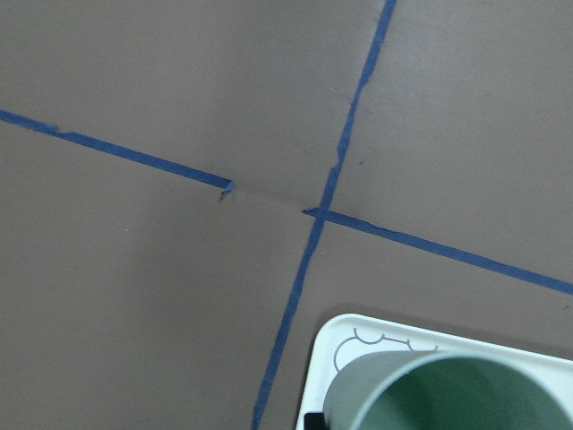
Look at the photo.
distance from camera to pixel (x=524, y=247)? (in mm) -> about 386 millimetres
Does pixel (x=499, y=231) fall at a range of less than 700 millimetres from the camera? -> yes
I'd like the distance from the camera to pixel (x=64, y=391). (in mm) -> about 383 millimetres
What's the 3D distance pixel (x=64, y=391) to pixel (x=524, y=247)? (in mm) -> about 449 millimetres
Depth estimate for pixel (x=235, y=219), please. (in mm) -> about 391 millimetres
